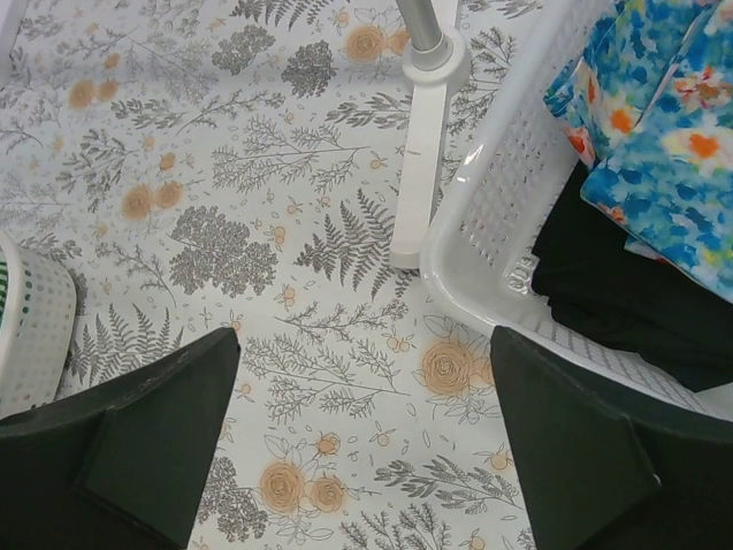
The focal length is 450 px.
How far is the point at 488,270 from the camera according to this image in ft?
1.09

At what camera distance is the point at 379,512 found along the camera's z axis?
348mm

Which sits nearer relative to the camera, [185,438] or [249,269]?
[185,438]

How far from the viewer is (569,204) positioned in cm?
33.2

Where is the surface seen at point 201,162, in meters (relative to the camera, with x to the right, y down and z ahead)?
(-0.170, -0.116, 0.467)

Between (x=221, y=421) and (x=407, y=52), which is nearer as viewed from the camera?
(x=221, y=421)

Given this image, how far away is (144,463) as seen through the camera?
0.287 ft

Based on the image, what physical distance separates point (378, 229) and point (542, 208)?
0.442 ft

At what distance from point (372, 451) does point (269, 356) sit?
121 millimetres

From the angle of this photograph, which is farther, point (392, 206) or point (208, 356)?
point (392, 206)

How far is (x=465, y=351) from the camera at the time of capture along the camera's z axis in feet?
1.16

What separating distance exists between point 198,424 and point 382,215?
0.30m

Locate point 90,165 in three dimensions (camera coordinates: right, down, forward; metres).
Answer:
(-0.317, -0.126, 0.515)

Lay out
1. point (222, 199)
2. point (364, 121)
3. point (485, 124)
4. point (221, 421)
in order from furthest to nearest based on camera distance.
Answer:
point (222, 199) → point (364, 121) → point (485, 124) → point (221, 421)

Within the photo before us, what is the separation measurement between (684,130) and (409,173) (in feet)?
0.62

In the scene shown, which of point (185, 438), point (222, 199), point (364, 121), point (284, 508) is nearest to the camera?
point (185, 438)

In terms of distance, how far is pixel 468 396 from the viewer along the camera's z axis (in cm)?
34.6

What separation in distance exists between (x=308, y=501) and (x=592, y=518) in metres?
0.33

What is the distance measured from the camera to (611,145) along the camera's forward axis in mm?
319

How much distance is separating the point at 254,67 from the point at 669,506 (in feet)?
1.66

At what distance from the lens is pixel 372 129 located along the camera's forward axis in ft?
1.36

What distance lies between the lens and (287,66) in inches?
18.07

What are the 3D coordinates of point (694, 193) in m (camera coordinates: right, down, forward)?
(0.200, -0.050, 0.273)
